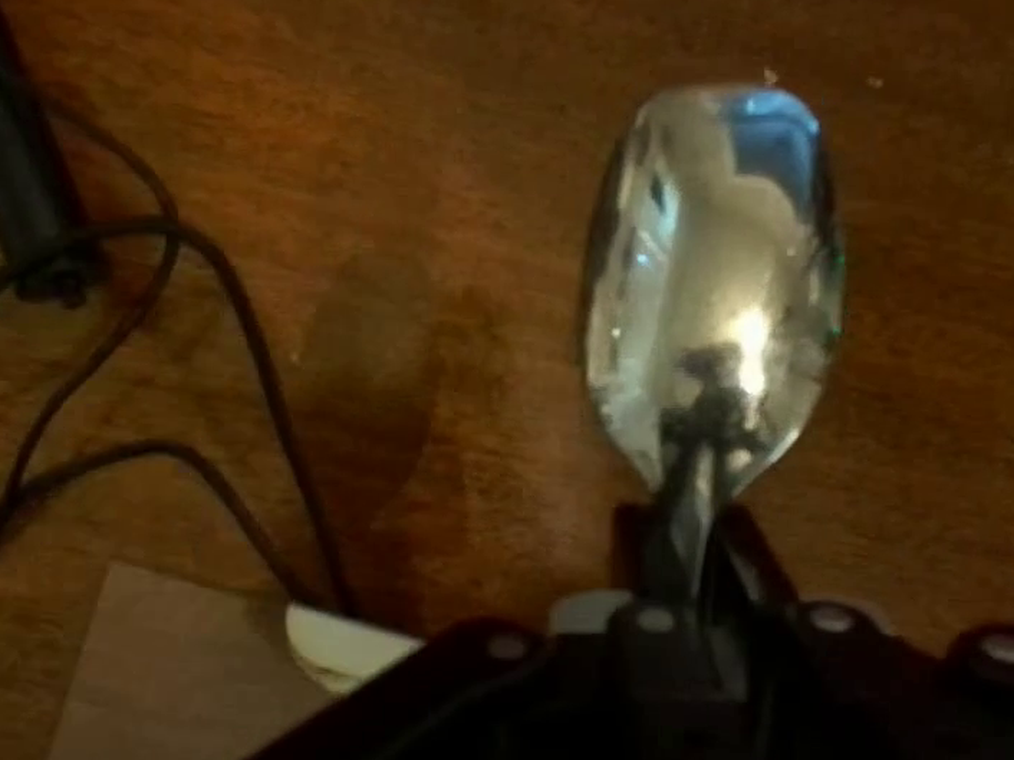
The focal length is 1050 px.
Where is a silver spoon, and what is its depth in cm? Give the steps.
Pixel: (717, 260)
Opposite edges: (707, 539), (718, 88)
Size in pixels = √((718 − 707)² + (539 − 88)²) = 451 px
Real size ≈ 6.7 cm
Distance from the camera = focal length × real size / size in pixels = 1050 × 6.7 / 451 = 15.6 cm
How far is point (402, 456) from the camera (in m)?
0.286
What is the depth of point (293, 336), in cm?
28.0
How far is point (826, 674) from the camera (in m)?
0.115
